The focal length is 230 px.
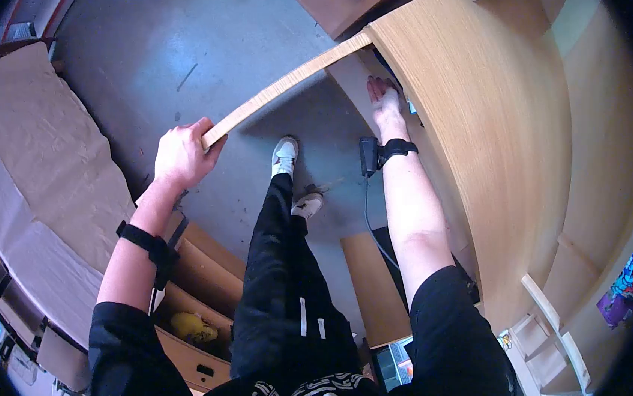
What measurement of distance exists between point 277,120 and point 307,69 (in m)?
0.763

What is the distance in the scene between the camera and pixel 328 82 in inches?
35.77

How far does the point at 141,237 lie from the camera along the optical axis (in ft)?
0.743

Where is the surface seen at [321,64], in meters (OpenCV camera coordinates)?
(0.008, -0.175, 0.266)

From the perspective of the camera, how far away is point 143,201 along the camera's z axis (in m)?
0.248

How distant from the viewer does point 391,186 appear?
36.0 cm

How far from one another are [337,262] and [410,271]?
108.7 centimetres

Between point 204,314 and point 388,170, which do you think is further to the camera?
point 204,314

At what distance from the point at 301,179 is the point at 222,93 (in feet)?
1.891

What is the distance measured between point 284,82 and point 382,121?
0.756ft

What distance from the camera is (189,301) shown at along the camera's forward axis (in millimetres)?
890

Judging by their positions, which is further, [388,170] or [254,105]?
[388,170]

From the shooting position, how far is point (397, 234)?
1.049 ft

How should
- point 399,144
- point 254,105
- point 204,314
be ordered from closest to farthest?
1. point 254,105
2. point 399,144
3. point 204,314

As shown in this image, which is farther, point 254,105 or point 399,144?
point 399,144

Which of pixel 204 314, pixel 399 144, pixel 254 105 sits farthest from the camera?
pixel 204 314

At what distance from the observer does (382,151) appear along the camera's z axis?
0.395m

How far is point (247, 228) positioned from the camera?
1230mm

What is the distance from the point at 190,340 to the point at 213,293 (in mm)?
305

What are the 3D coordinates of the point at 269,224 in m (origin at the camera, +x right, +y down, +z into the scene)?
(-0.168, 0.095, 0.812)

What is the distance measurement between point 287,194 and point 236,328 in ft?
1.867

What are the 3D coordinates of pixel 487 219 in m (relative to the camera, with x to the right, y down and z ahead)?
(0.366, 0.050, 0.391)

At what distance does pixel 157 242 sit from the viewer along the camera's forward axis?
24.2cm
